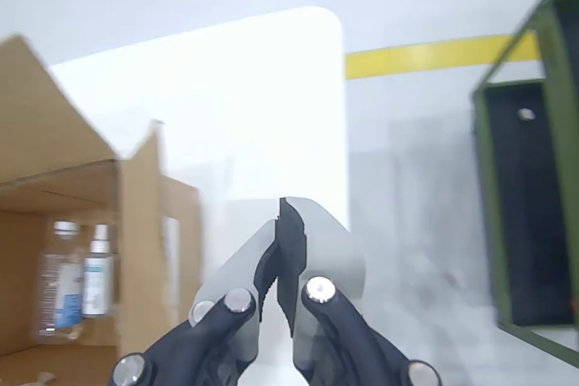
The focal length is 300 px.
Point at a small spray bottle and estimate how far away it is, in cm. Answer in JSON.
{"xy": [97, 302], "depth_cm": 42.4}
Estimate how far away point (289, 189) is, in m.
0.410
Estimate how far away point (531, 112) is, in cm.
79.0
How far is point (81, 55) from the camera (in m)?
1.309
